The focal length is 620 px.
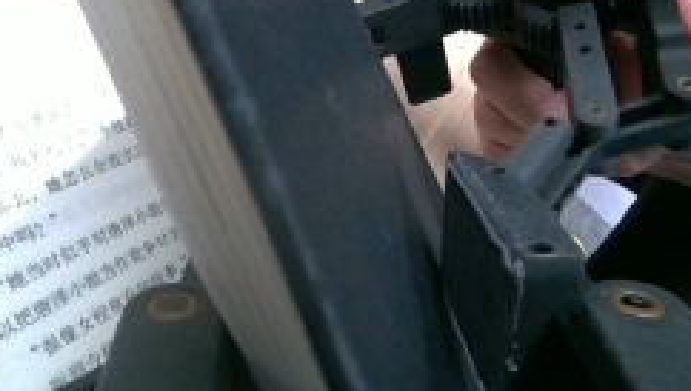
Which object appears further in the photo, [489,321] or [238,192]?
[489,321]

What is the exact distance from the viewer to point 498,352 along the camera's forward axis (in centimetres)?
7.9

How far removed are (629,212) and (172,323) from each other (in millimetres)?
431

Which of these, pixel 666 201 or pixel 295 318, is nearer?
pixel 295 318

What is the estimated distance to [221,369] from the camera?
65 mm

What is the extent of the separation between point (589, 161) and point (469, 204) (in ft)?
0.294

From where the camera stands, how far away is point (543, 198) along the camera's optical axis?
0.160 meters

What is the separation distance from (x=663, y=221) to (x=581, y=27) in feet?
0.943

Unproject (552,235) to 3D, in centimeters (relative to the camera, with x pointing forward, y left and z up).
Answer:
(7.6, -2.5, -0.5)

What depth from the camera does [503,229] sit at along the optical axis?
3.05 inches

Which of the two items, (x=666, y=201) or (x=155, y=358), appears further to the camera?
(x=666, y=201)

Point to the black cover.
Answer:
[306, 109]

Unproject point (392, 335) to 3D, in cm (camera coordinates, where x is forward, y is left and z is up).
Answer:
(7.2, -0.5, -1.6)

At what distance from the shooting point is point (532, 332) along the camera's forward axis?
0.243 ft

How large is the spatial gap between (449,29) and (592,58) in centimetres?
5.6

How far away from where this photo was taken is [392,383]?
0.218 feet

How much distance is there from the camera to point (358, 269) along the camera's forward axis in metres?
0.069

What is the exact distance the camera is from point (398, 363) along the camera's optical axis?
70 mm
